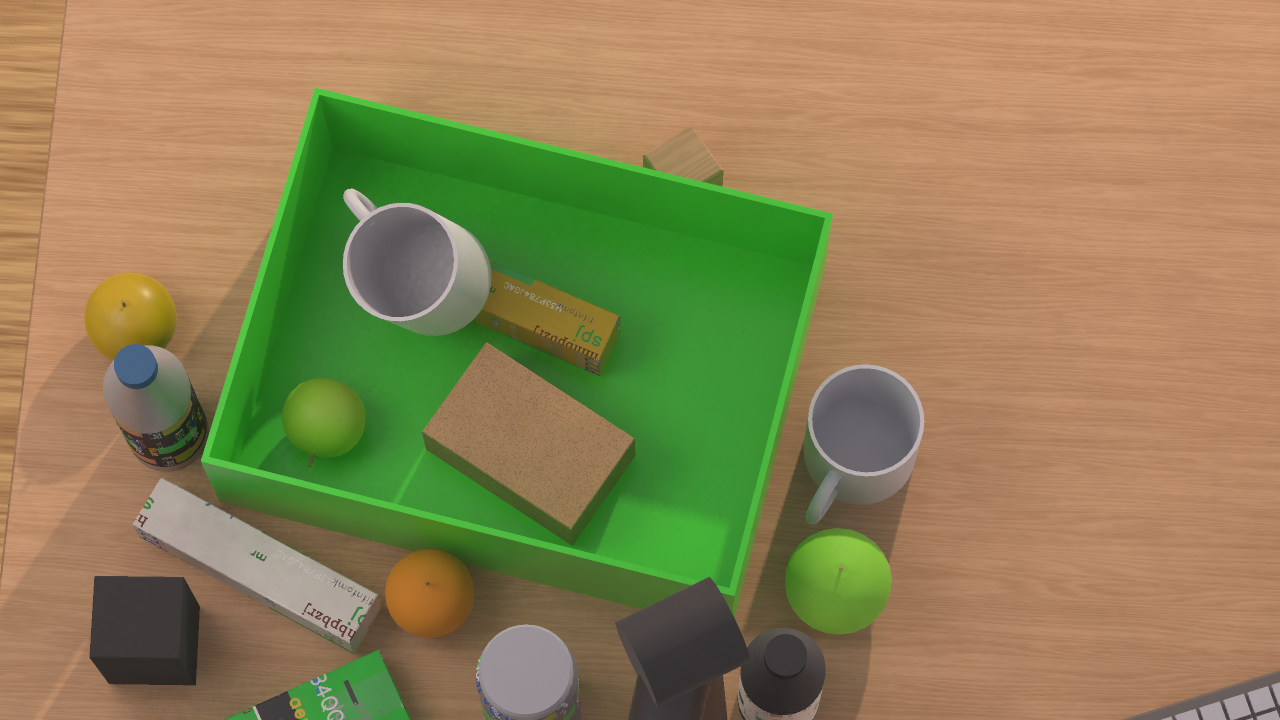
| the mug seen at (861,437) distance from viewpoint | 2.71 meters |
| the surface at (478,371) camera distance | 2.68 meters |
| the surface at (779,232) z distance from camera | 2.70 meters |
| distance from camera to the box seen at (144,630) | 2.58 meters |
